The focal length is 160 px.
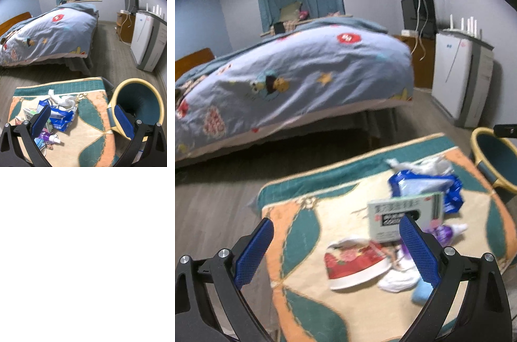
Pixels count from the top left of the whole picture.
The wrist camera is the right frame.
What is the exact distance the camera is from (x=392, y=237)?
0.238 m

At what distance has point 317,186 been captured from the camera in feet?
1.094

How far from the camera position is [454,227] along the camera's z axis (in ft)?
0.702

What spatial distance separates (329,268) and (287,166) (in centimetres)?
58.4

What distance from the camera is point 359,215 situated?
0.948 ft

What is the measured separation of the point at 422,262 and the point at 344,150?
0.694 meters

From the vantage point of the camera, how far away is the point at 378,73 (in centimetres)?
39.5

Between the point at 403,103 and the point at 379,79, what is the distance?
0.330 ft

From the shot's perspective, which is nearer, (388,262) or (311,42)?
(388,262)

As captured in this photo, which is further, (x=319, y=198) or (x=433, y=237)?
(x=319, y=198)

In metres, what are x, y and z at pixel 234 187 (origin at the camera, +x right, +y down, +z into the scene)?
(-0.555, 0.077, 0.662)

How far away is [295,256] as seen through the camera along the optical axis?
0.240 meters

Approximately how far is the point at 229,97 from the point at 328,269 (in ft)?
2.200

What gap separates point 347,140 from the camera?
0.800 metres

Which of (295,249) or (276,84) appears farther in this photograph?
(276,84)

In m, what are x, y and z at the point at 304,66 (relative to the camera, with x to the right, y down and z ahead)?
(-0.128, -0.335, 0.425)

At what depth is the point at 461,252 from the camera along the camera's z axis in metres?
0.208
